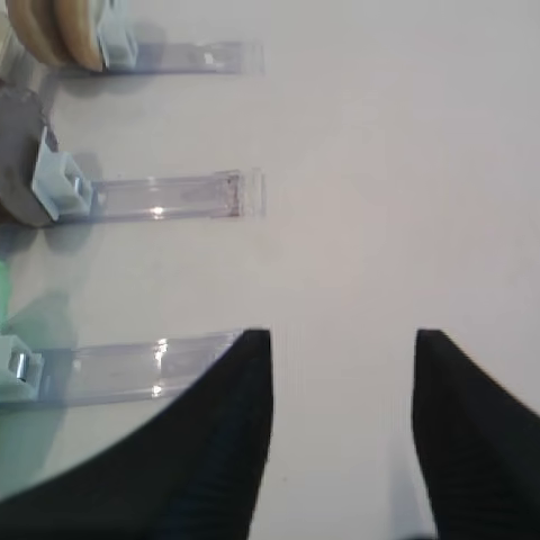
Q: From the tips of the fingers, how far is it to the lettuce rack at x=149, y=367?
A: ~0.234 m
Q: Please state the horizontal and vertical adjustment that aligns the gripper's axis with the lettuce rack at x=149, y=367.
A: 0.112 m left, 0.113 m down
